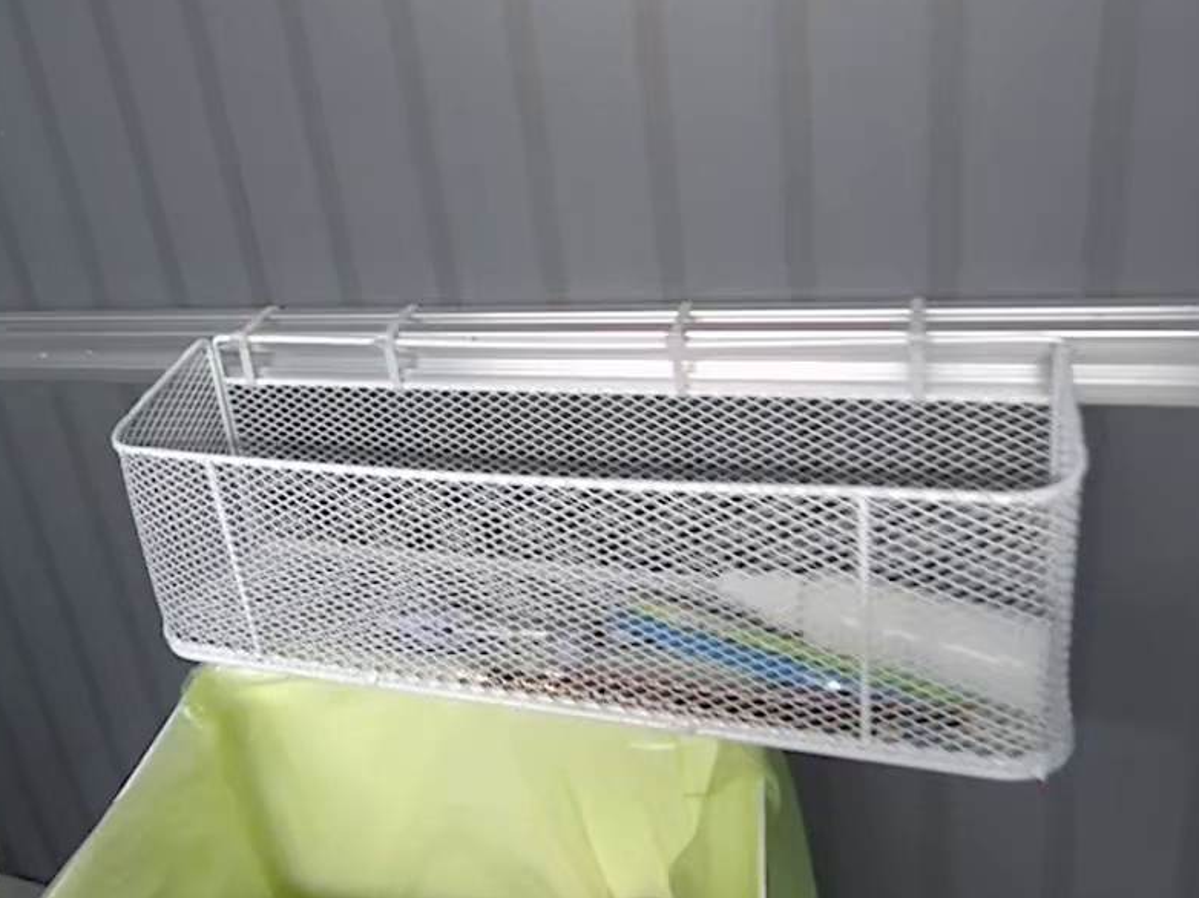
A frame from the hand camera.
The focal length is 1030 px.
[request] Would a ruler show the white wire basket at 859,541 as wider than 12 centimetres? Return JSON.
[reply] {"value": true}
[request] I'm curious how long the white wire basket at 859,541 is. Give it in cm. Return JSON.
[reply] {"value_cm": 38.9}
